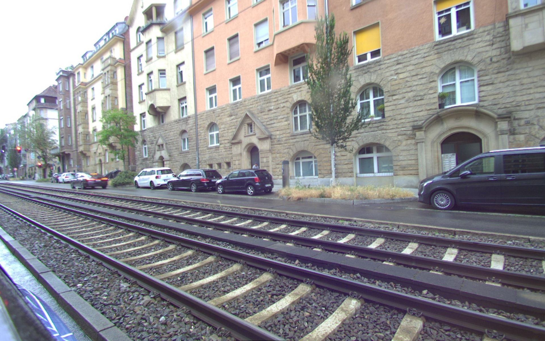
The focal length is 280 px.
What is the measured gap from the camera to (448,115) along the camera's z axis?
13224mm

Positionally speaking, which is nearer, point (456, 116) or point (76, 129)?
point (456, 116)

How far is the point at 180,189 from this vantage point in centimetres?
1996

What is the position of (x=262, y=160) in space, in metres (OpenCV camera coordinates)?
(-0.41, -0.67, 20.67)

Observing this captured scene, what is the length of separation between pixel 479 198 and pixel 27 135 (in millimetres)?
59333

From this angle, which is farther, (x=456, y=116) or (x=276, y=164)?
(x=276, y=164)

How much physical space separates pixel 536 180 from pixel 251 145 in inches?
652

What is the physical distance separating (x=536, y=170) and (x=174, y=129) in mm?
27121

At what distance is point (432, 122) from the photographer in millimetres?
13638

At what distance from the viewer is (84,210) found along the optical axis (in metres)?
11.7

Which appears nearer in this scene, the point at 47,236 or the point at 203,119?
the point at 47,236

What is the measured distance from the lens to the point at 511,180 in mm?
8211

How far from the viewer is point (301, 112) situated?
1912cm

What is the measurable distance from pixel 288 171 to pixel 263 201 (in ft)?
12.6

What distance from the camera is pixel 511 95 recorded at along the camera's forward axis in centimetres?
1178

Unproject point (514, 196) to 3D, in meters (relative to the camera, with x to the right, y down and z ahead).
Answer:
(7.12, 0.77, 8.18)

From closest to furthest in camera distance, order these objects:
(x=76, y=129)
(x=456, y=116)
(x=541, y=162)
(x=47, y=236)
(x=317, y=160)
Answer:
(x=47, y=236), (x=541, y=162), (x=456, y=116), (x=317, y=160), (x=76, y=129)

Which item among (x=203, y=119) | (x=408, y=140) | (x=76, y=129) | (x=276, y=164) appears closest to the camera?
(x=408, y=140)

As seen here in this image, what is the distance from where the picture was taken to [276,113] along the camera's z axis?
20.0m

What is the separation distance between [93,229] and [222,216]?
148 inches

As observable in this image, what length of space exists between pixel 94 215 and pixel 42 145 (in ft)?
165

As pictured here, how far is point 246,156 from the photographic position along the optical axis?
2230cm

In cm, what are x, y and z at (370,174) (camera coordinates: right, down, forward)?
(583, 26, 1624)
